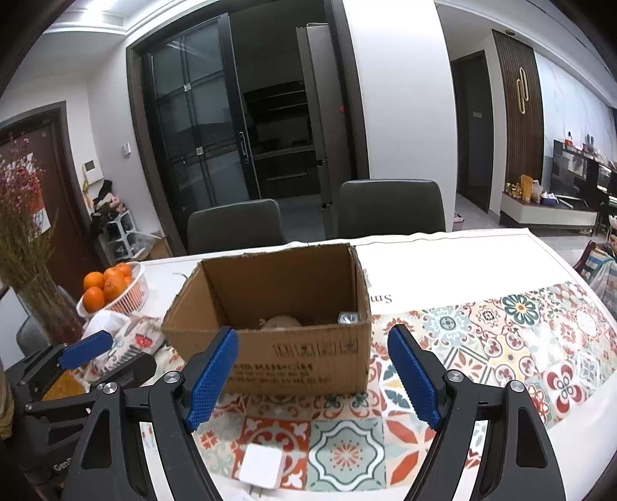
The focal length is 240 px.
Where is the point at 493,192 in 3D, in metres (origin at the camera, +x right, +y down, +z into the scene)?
(2.137, -0.862, 2.110)

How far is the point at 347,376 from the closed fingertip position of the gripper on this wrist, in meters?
0.156

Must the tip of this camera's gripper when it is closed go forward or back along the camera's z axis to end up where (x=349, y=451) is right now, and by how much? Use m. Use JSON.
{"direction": "forward", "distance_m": 0.085}

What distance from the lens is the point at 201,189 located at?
1.529 metres

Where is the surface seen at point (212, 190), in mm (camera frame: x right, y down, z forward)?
(-709, -533, 1538)

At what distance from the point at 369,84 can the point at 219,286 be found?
1301mm

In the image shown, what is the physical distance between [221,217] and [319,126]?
104.9 centimetres

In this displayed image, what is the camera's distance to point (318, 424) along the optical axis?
0.251 m

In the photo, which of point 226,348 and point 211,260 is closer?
point 226,348

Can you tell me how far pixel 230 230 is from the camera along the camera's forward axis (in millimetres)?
740

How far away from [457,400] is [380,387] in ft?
0.857

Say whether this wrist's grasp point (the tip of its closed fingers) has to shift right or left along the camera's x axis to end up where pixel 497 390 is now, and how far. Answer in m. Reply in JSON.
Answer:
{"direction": "right", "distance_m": 0.068}

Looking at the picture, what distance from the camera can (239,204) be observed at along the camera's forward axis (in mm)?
732

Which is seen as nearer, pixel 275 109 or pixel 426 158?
pixel 426 158

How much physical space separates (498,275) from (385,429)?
41.8 cm

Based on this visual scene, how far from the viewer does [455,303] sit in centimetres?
38.3

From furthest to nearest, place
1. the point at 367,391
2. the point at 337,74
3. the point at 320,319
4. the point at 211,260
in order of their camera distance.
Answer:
the point at 337,74, the point at 320,319, the point at 211,260, the point at 367,391

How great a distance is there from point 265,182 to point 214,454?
11.019 feet

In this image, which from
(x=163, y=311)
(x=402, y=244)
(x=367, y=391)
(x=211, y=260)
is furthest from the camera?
(x=402, y=244)

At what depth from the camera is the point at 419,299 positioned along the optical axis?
1.349ft

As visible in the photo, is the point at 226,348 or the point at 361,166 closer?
the point at 226,348

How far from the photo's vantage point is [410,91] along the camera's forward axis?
996 mm

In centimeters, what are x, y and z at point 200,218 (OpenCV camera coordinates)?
(-38.7, -16.3, 75.3)

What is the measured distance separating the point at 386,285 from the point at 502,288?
26.3 centimetres

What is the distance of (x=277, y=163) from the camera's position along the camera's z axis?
10.165 ft

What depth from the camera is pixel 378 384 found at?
288mm

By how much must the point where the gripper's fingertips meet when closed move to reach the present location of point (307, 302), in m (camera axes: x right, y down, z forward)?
(-0.008, 0.022, 0.245)
